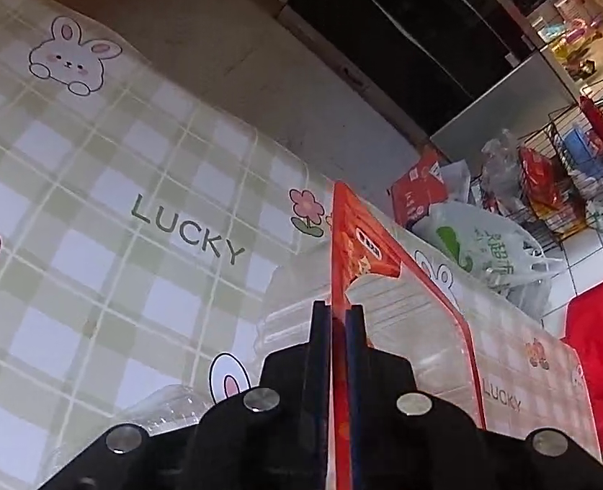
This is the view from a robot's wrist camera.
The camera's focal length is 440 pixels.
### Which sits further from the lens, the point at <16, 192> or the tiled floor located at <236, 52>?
the tiled floor located at <236, 52>

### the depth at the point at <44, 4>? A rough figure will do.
32 centimeters

